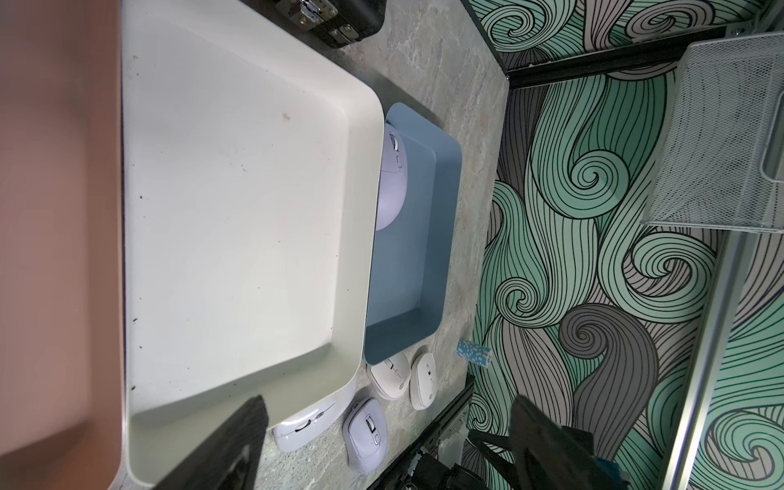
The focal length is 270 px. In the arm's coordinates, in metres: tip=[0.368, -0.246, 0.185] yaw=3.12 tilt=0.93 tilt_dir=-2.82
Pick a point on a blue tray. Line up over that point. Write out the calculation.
Blue tray: at (428, 254)
Spot straight below the gripper: (203, 294)
Gap right in the picture: about 0.316 m
Gap up in the picture: about -0.025 m, ignoring height (the point only appears above the landing spot because of the viewpoint)
Picture right, in the arm's axes = (cos(yaw), sin(yaw)) = (cos(3.12), sin(3.12)) = (-1.000, 0.022)
Picture up, in the arm's axes = (-sin(yaw), cos(yaw)) = (-0.022, -1.000)
Move = gap right * picture right + gap up * picture up = 0.316 * (-1.000, 0.022) + (-0.025) * (-0.022, -1.000) = (-0.315, 0.032) m
Goal = tip + move = (0.368, -0.246) + (-0.315, 0.032) = (0.053, -0.214) m
Distance to move = sqrt((-0.315)^2 + 0.032^2) = 0.317 m
Already lined up (within 0.02 m)? 0.317 >= 0.02, so no
